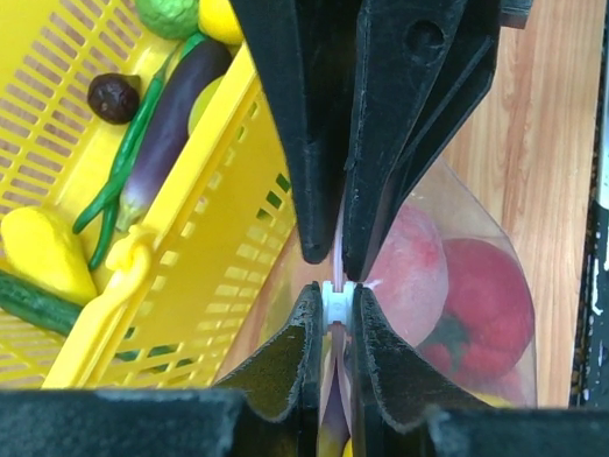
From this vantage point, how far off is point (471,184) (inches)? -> 17.3
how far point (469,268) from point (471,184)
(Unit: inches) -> 9.7
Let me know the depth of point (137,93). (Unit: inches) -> 20.7
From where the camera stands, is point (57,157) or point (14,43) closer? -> point (14,43)
